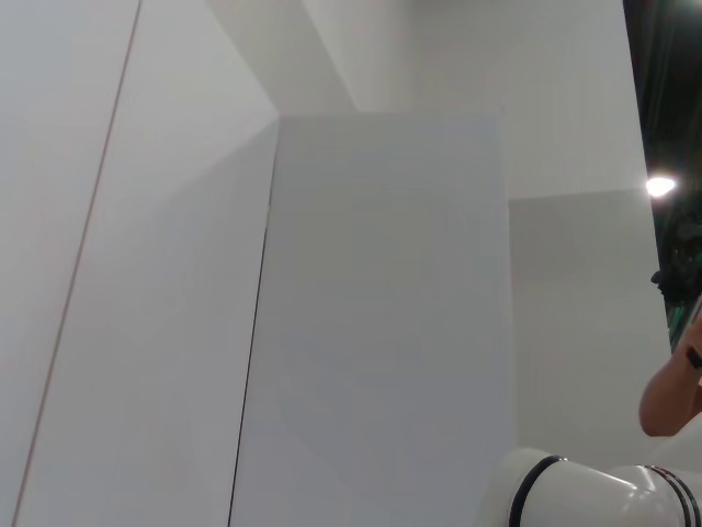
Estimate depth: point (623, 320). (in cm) It's roughly 178.6 centimeters from the lens.
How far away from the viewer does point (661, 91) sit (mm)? 3639 millimeters from the camera.
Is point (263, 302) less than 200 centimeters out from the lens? yep
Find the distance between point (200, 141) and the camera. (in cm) Depth: 90.2 centimeters.
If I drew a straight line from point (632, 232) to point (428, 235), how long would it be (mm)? Estimated: 1115 millimeters.
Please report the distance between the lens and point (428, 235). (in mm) It's about 1003 millimeters away.
